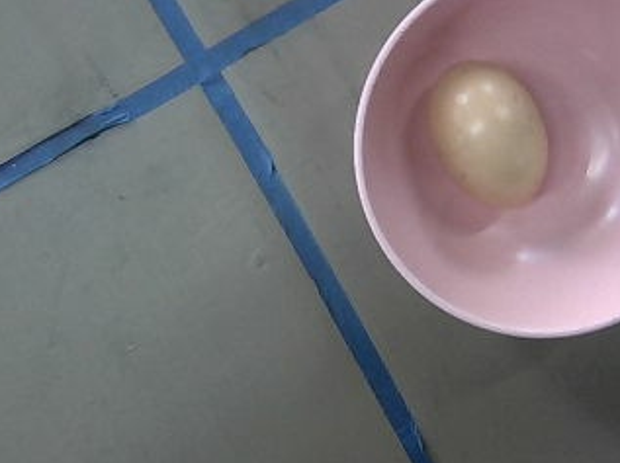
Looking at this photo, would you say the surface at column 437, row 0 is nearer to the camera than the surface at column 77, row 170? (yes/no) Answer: Yes
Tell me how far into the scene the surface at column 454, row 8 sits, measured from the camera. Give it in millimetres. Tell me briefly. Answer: Approximately 326 mm.
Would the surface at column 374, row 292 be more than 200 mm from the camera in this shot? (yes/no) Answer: Yes
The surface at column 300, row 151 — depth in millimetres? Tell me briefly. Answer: Looks like 380 mm.
